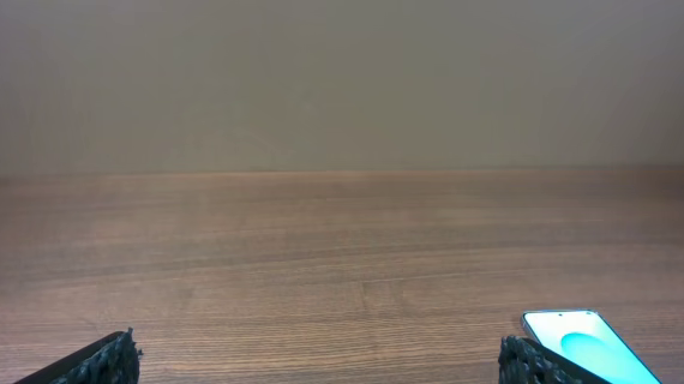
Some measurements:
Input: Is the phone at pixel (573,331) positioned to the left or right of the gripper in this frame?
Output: Right, no doubt.
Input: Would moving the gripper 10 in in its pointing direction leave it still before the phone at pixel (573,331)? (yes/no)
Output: no
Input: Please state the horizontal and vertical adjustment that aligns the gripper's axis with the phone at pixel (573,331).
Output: Shift 8.1 in to the right and 6.1 in down.
